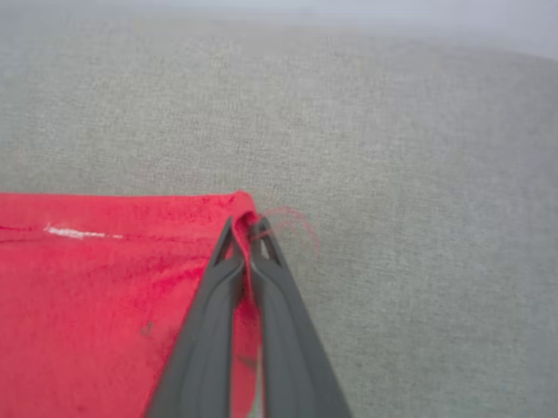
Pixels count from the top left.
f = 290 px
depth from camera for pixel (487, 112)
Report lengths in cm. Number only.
24.6
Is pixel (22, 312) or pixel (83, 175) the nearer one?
pixel (22, 312)
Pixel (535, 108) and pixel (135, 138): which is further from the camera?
pixel (535, 108)
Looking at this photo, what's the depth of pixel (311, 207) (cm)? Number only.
20.3
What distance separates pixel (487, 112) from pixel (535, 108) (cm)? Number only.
4.5
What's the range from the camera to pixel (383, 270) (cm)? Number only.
19.3
